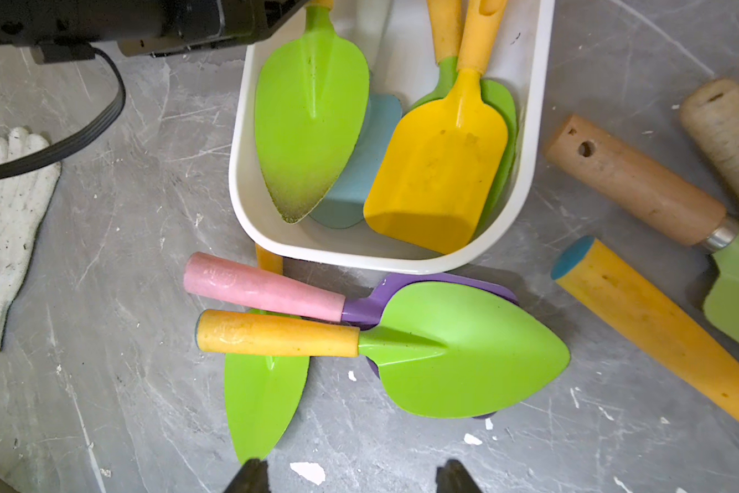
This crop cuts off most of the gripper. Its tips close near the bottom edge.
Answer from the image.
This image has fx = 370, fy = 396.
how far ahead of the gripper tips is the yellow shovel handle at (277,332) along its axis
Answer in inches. about 5in
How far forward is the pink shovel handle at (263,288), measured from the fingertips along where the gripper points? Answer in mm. about 140mm
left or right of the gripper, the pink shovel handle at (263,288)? left
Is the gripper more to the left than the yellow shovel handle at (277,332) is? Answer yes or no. no
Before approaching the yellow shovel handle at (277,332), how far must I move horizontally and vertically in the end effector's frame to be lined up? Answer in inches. left: 2in and down: 2in
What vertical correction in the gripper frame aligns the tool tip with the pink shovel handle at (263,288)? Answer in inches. down: 1in
